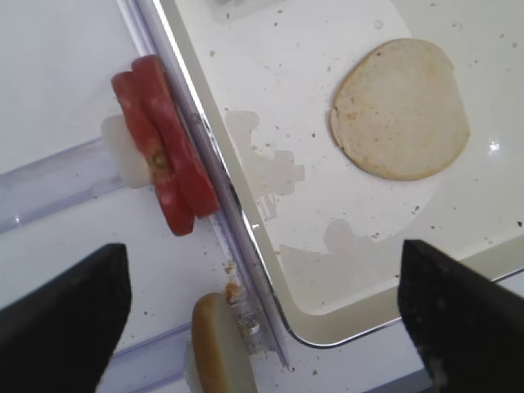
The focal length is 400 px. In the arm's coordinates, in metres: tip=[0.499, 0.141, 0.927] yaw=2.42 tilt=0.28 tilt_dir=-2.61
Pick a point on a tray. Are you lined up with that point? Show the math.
Tray: pixel (326, 224)
Spot straight below the gripper: (242, 197)
Gap right in the picture ≈ 0.057 m
Gap up in the picture ≈ -0.021 m
Picture right, in the arm's axes = (cos(yaw), sin(yaw)) = (cos(2.42), sin(2.42)) = (-0.751, 0.661)
Picture up, in the arm's axes = (-sin(yaw), cos(yaw)) = (-0.661, -0.751)
Move = gap right * picture right + gap up * picture up = 0.057 * (-0.751, 0.661) + (-0.021) * (-0.661, -0.751) = (-0.029, 0.053) m
Target = tip + move = (0.499, 0.141) + (-0.029, 0.053) = (0.470, 0.194) m
Distance to move = sqrt((-0.029)^2 + 0.053^2) = 0.060 m
Lined up (within 0.02 m)? 0.060 >= 0.02, so no
